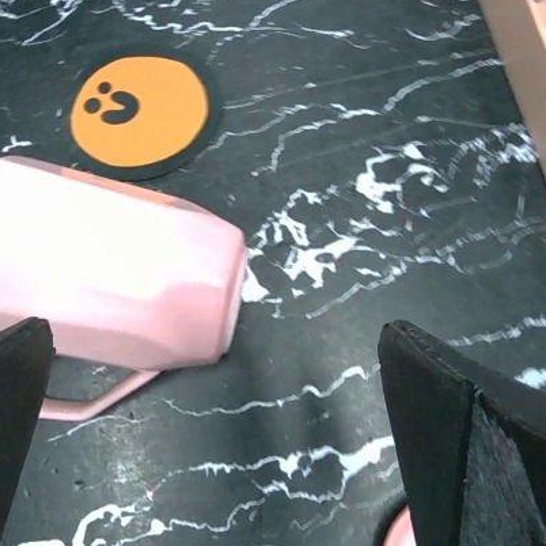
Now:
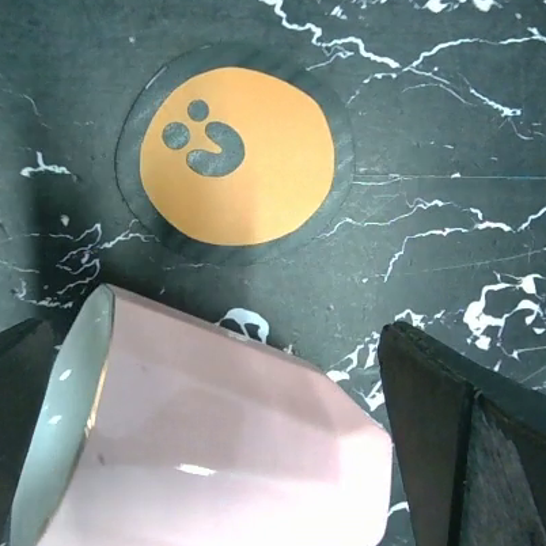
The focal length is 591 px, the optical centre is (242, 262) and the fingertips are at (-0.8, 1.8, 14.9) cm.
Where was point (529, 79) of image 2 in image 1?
[350, 9]
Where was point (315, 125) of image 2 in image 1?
[186, 78]
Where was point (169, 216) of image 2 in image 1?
[96, 155]
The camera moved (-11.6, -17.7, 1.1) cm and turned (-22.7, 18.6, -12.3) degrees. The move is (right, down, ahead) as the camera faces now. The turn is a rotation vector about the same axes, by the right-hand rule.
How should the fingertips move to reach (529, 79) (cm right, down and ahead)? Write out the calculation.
In image 1: (350, 9)
Lens distortion: small
With the camera's turn undone = (350, 9) rotated by (22.7, -18.6, 12.3) degrees = (254, -314)
Shift in y = -314 - 79 = -393 px
Pixels from centre = -314 - 262 = -576 px
Depth = (focal length * move down - pixels from centre * move ahead) / shift = (591 * (-17.7) - (-576) * 1.1) / (-393) = (-10460.7 - (-633.6)) / (-393) = -9827.1 / (-393) = 25.0 cm
Right of the camera: about 12.3 cm
Down from the camera: about -7.9 cm
From the fingertips = (right, down, depth) - fingertips = (12.3, -7.9, 25.0) - (-0.8, 1.8, 14.9) = (13.1, -9.7, 10.1) cm
Would closing now pinch that exact spot? no
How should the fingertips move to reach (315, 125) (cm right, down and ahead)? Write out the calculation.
In image 1: (186, 78)
Lens distortion: small
With the camera's turn undone = (186, 78) rotated by (22.7, -18.6, 12.3) degrees = (23, -306)
Shift in y = -306 - 125 = -431 px
Pixels from centre = -306 - 262 = -568 px
Depth = (focal length * move down - pixels from centre * move ahead) / shift = (591 * (-17.7) - (-568) * 1.1) / (-431) = (-10460.7 - (-624.8)) / (-431) = -9835.9 / (-431) = 22.8 cm
Right of the camera = (x - centre x) * depth / focal length = (315 - 242) * 22.8 / 591 = 2.8 cm
Down from the camera = (y - centre y) * depth / focal length = (125 - 262) * 22.8 / 591 = -5.3 cm
From the fingertips = (right, down, depth) - fingertips = (2.8, -5.3, 22.8) - (-0.8, 1.8, 14.9) = (3.6, -7.1, 7.9) cm
Would closing now pinch that exact spot? no
